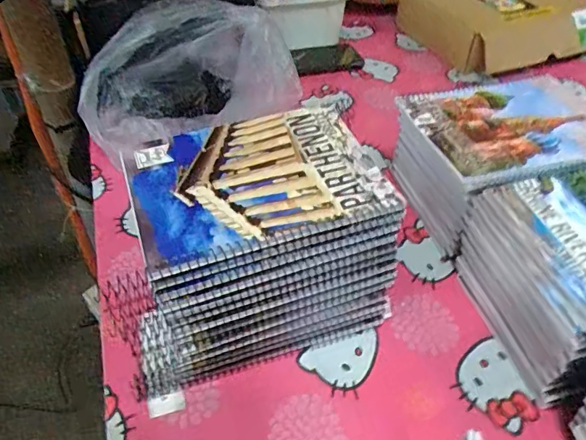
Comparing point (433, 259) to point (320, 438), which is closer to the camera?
point (320, 438)

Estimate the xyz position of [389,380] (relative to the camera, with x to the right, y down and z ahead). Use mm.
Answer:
(87, 144, 440)

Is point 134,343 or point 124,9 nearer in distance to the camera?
point 134,343

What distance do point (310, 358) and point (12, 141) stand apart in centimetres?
60.0

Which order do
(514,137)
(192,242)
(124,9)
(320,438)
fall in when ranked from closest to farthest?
1. (192,242)
2. (320,438)
3. (514,137)
4. (124,9)

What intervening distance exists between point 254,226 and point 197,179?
0.239 feet

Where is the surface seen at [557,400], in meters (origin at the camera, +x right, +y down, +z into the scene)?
(0.225, 0.154, 0.422)

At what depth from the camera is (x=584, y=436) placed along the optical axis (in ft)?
1.251

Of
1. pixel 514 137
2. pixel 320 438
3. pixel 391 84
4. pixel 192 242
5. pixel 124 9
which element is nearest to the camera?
pixel 192 242

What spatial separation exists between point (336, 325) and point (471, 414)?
0.444 feet

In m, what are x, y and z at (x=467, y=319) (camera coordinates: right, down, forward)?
(0.173, 0.099, 0.488)

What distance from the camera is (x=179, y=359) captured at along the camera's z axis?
0.400 meters

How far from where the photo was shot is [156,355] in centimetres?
38.4

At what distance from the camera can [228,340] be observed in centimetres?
40.9

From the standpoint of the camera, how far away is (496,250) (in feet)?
1.440

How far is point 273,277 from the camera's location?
0.378 meters

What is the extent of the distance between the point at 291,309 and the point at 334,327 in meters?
0.059

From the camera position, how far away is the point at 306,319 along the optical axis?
42.9 centimetres

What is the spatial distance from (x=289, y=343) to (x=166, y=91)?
422 millimetres

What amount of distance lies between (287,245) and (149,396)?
0.192 m

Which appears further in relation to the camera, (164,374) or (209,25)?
(209,25)

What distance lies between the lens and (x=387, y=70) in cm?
83.6

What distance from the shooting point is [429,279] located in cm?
52.3
